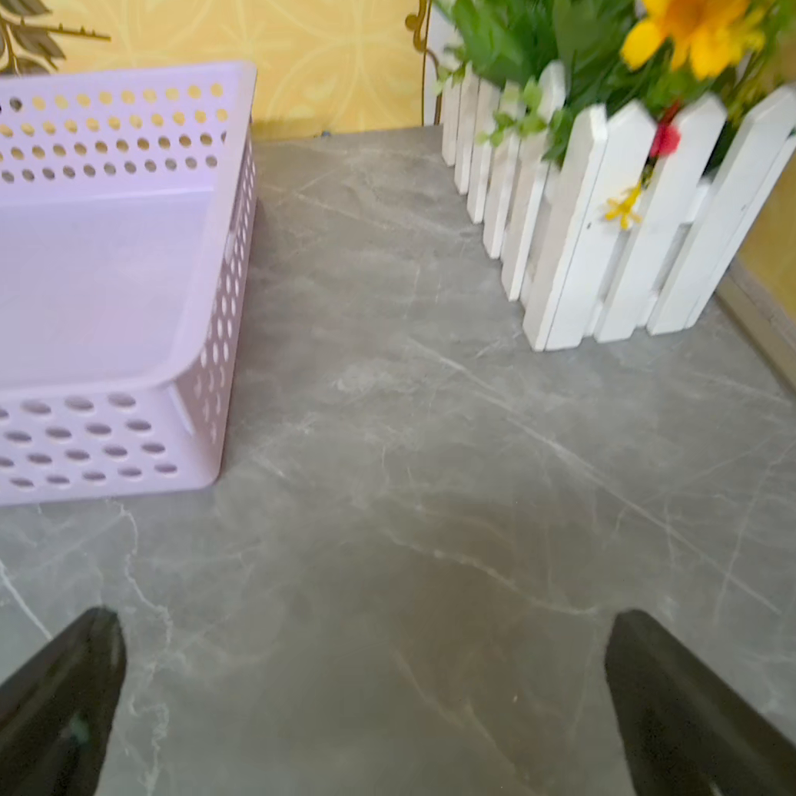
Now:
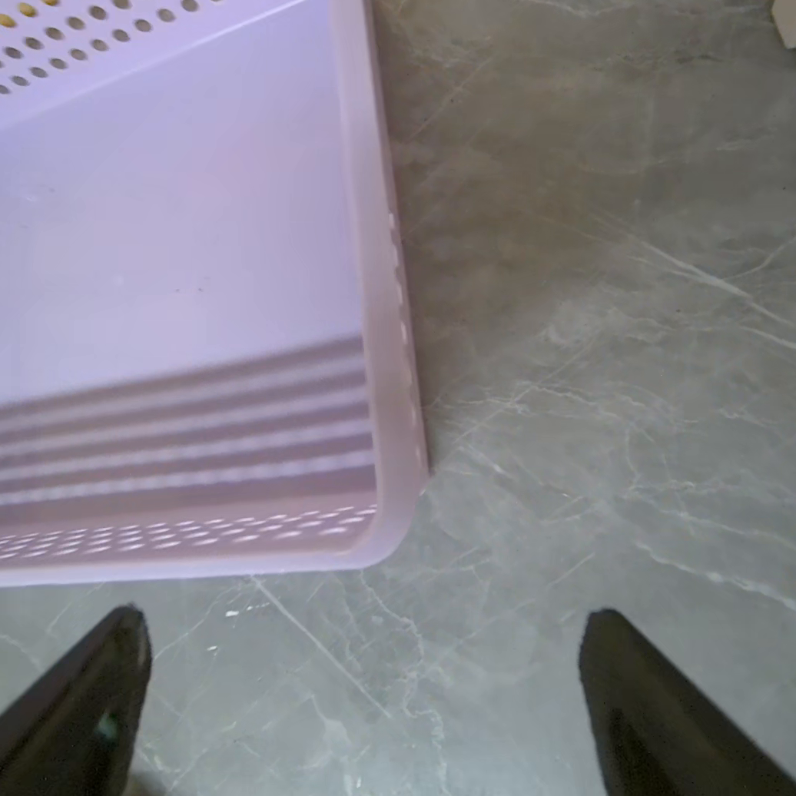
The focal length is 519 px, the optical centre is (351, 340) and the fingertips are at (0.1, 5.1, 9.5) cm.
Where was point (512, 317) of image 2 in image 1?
[313, 372]
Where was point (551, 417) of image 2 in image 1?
[329, 437]
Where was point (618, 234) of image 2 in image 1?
[392, 332]
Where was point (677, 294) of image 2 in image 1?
[425, 367]
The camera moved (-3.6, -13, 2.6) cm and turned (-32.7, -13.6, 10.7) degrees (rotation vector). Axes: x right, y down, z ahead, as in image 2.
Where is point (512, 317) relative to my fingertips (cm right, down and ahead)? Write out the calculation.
Match in image 1: (313, 372)
Lens distortion: small
With the camera's turn undone = (313, 372) rotated by (32.7, 13.6, -10.7) degrees = (420, 44)
Parallax in y = 44 - 317 = -273 px
Pixels from centre = 44 - 340 = -296 px
Depth = (focal length * move down - pixels from centre * move ahead) / parallax = (519 * (-13) - (-296) * 2.6) / (-273) = (-6747 - (-769.6)) / (-273) = -5977.4 / (-273) = 21.9 cm
Right of the camera = (x - centre x) * depth / focal length = (512 - 351) * 21.9 / 519 = 6.8 cm
Down from the camera = (y - centre y) * depth / focal length = (317 - 340) * 21.9 / 519 = -1.0 cm
Offset = (right, down, depth) - fingertips = (6.8, -1.0, 21.9) - (0.1, 5.1, 9.5) = (6.7, -6.1, 12.4) cm
Is that point where the fingertips would close? no
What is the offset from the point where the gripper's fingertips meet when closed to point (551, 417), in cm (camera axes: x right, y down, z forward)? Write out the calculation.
Match in image 1: (329, 437)
Lens distortion: small
With the camera's turn undone = (329, 437) rotated by (32.7, 13.6, -10.7) degrees = (449, 118)
Parallax in y = 118 - 417 = -299 px
Pixels from centre = 118 - 340 = -222 px
Depth = (focal length * move down - pixels from centre * move ahead) / parallax = (519 * (-13) - (-222) * 2.6) / (-299) = (-6747 - (-577.2)) / (-299) = -6169.8 / (-299) = 20.6 cm
Right of the camera ~ 7.9 cm
Down from the camera ~ 2.9 cm
Offset = (right, down, depth) - fingertips = (7.9, 2.9, 20.6) - (0.1, 5.1, 9.5) = (7.8, -2.2, 11.1) cm
Is that point where the fingertips would close? no
